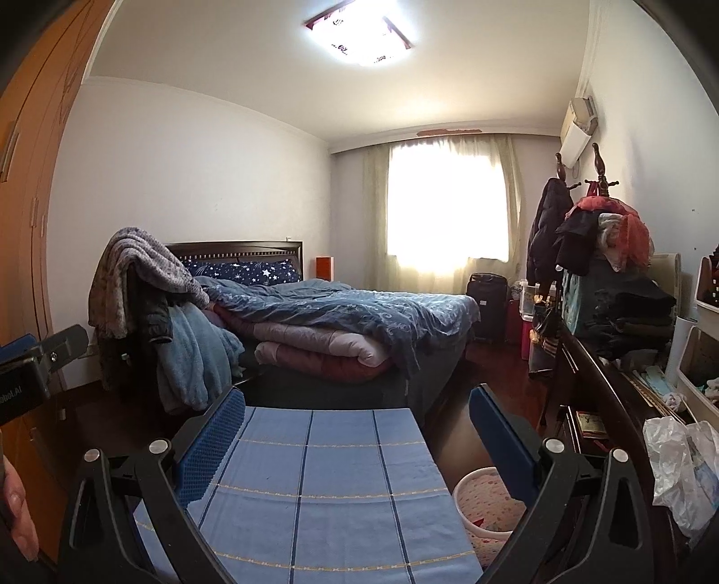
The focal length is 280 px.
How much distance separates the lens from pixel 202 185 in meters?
2.116

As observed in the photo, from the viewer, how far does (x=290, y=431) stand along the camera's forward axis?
61.8cm

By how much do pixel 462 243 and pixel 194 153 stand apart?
304.0 centimetres

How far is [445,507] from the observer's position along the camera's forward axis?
0.372 m

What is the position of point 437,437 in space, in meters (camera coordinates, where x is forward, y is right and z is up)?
(1.313, 0.436, -0.684)

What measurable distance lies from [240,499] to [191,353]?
0.571 metres

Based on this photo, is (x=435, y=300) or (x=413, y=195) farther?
(x=413, y=195)

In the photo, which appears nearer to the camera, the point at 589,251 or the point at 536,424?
the point at 589,251

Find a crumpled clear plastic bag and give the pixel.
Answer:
[678, 459]

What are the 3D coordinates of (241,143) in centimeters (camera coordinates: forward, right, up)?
(237.9, -122.4, 176.6)

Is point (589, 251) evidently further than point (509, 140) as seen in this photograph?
No

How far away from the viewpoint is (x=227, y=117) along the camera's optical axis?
213.6 cm

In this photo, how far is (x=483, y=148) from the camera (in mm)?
2651

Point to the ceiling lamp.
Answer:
[360, 34]

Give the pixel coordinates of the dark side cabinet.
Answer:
(598, 386)

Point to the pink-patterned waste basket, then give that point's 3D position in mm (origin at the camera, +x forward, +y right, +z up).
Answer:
(482, 497), at (549, 338, -500)

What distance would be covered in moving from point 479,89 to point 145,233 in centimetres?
284.8

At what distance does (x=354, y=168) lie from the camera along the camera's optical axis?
356.5cm

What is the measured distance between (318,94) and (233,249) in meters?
1.833

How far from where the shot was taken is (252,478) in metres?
0.440

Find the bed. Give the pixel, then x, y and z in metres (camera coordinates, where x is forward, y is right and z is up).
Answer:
[341, 314], at (0.912, -0.047, -0.018)

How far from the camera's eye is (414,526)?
338mm
